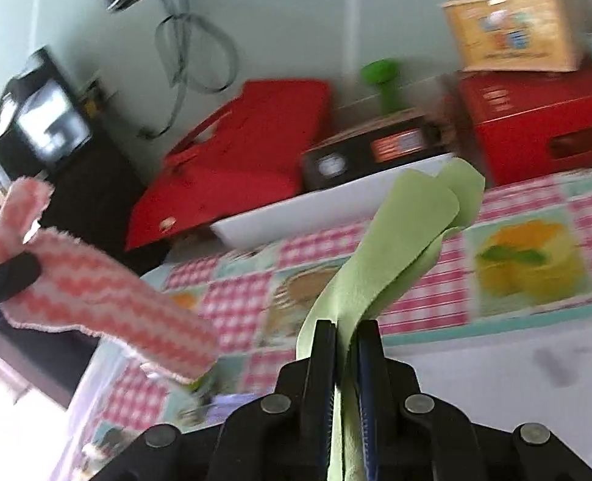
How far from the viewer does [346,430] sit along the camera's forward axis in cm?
10.7

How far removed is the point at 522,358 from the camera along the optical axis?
0.244 metres

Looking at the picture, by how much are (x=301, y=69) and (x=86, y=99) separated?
1.933ft

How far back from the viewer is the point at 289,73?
72.9cm

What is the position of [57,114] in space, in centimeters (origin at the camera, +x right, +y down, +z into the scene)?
(-64.4, -32.1, 80.6)

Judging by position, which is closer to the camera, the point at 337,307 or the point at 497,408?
the point at 337,307

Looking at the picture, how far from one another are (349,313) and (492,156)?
430 millimetres

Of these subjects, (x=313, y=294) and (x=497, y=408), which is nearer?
(x=497, y=408)

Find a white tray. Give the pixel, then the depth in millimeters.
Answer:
(548, 375), 221 millimeters

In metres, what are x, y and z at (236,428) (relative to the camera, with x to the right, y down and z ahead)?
(-0.013, 0.039, 0.071)

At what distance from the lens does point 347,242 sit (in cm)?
46.3

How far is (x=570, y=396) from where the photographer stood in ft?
0.655

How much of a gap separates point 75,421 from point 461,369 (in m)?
0.573

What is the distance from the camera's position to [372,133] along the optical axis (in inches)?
18.53

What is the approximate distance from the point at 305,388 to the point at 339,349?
0.082ft

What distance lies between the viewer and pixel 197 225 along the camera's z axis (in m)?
0.683

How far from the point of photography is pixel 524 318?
0.245m

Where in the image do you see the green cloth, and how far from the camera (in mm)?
[396, 241], 119 mm

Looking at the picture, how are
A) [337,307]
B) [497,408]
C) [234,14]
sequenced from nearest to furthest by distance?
[337,307] < [497,408] < [234,14]
